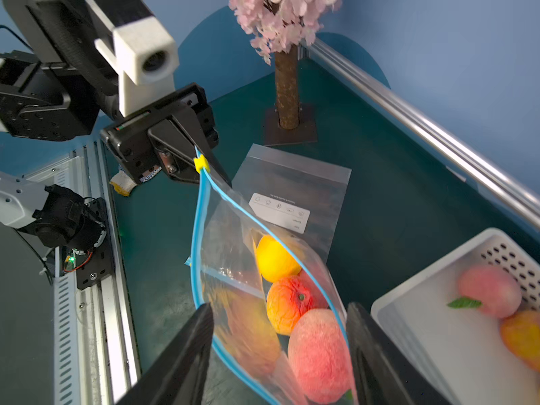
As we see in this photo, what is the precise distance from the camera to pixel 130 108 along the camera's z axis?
0.661 feet

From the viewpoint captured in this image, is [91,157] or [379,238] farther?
[91,157]

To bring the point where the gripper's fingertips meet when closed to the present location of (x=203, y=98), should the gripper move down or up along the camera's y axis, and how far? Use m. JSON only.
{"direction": "up", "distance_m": 0.148}

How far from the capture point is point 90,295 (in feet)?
1.606

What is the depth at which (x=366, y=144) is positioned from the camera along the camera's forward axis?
1.909 feet

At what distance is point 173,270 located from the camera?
492 mm

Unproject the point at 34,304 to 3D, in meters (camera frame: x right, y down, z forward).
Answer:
(-0.494, 0.199, 0.500)

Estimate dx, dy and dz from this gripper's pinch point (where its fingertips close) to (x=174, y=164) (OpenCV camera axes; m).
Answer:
(-0.101, -0.083, 0.138)

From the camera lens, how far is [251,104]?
0.719 metres

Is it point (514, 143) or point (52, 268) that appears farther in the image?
point (52, 268)

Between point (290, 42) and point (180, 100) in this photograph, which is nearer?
point (180, 100)

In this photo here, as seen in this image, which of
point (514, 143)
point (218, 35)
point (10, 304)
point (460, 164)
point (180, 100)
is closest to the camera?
point (180, 100)

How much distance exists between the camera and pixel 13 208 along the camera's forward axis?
37.4 centimetres

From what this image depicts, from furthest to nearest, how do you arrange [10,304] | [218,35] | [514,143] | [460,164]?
1. [218,35]
2. [10,304]
3. [460,164]
4. [514,143]

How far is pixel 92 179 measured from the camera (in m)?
0.650

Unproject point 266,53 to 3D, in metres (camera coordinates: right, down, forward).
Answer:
(-0.007, -0.275, 0.436)

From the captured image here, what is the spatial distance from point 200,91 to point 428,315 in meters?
0.472

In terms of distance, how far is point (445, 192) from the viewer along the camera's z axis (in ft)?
1.605

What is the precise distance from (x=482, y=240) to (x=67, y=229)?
28.53 inches

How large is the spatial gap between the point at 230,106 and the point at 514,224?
758 mm

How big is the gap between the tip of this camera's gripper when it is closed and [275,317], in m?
0.226

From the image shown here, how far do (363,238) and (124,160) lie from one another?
0.429 metres

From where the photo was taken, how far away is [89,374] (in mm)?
425

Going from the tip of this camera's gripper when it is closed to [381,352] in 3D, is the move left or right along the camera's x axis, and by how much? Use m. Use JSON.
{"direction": "right", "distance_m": 0.034}

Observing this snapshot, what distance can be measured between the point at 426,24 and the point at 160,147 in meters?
0.551

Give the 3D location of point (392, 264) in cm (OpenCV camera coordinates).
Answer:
(23.5, 10.9, 43.6)

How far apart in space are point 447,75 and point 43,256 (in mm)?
964
